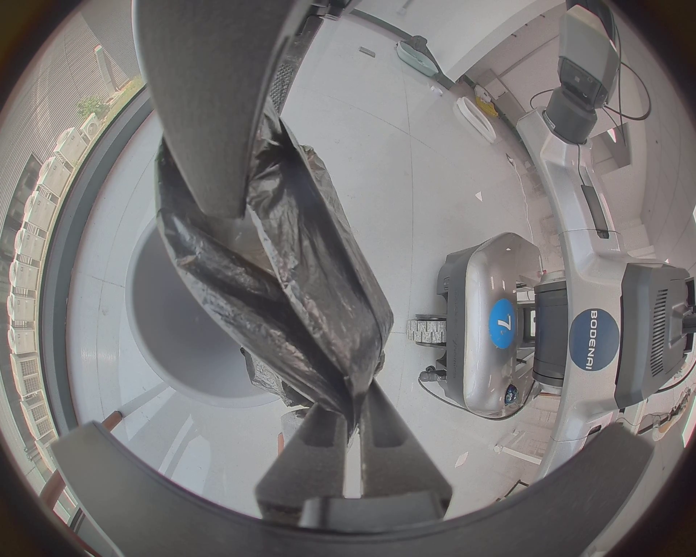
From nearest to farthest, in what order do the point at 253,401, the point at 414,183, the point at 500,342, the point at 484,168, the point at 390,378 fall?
1. the point at 253,401
2. the point at 500,342
3. the point at 390,378
4. the point at 414,183
5. the point at 484,168

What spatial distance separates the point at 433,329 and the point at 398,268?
0.193 meters

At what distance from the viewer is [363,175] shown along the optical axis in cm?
53.0

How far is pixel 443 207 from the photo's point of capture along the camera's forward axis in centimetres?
65.8

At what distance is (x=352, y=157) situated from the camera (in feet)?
1.725

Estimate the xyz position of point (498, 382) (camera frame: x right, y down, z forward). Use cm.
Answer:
(30.4, 21.1, 28.9)

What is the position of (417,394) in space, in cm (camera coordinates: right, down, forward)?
(20.0, 33.8, 48.0)

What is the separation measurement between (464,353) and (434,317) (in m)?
0.126

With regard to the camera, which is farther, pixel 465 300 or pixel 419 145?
pixel 419 145

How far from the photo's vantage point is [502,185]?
1.049 meters

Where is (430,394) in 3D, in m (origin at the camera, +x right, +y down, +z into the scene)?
(0.253, 0.357, 0.498)

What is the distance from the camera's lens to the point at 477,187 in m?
0.837

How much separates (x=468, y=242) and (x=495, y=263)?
386 mm

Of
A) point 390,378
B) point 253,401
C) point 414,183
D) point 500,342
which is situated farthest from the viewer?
point 414,183

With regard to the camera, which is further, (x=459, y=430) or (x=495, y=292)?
(x=459, y=430)

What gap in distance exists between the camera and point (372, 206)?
0.521m

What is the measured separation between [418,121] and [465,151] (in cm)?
38.2

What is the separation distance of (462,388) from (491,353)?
0.301 feet

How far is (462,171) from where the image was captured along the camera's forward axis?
79.9cm

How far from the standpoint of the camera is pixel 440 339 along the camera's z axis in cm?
39.8

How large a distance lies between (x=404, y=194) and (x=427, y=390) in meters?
0.625

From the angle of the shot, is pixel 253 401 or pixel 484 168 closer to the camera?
pixel 253 401

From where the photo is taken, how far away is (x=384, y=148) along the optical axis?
594 mm
